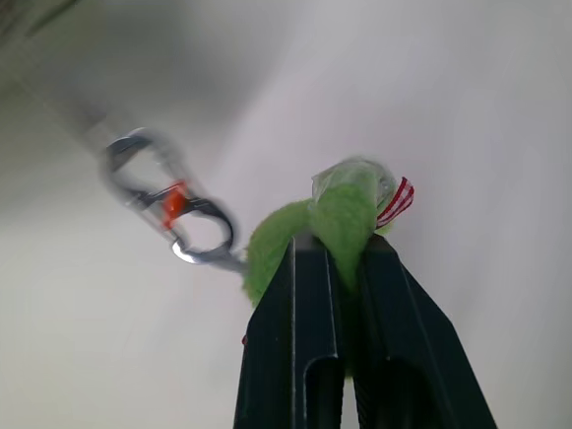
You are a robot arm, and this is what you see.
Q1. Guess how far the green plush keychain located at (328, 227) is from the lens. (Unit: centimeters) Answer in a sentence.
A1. The green plush keychain located at (328, 227) has a depth from the camera of 7.7 cm.

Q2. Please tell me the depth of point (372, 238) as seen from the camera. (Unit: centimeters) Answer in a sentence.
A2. In camera coordinates, point (372, 238) has a depth of 7.9 cm.

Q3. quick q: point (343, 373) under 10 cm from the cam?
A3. yes

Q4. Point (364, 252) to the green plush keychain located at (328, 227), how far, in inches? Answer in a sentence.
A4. The straight-line distance between point (364, 252) and the green plush keychain located at (328, 227) is 0.3 in.

